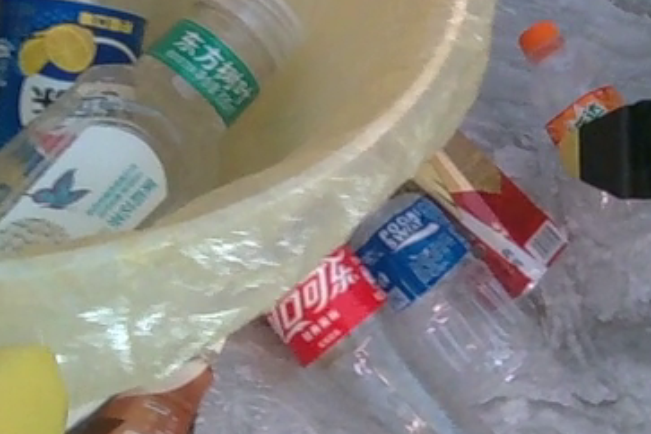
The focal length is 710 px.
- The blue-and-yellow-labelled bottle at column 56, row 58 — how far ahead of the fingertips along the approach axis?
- 17.3 cm
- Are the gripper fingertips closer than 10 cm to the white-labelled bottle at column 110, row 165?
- nope
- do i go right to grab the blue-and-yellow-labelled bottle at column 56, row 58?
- nope
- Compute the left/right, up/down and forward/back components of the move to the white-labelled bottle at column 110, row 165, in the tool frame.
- left: 9.1 cm; down: 3.4 cm; forward: 12.0 cm
